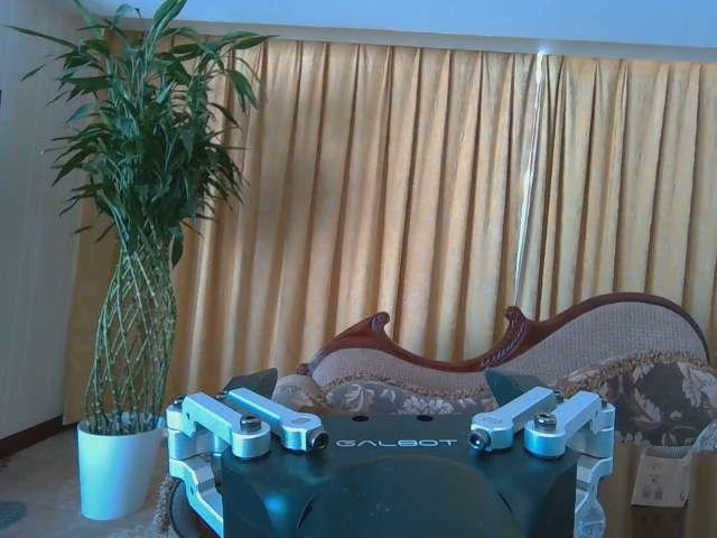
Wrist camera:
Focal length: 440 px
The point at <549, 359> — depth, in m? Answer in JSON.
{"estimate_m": 1.797}
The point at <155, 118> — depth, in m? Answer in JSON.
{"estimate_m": 1.693}
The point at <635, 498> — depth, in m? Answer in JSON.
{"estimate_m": 0.490}
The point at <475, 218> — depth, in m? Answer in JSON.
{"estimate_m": 2.392}
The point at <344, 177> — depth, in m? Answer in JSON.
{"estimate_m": 2.457}
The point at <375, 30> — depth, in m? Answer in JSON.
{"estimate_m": 2.329}
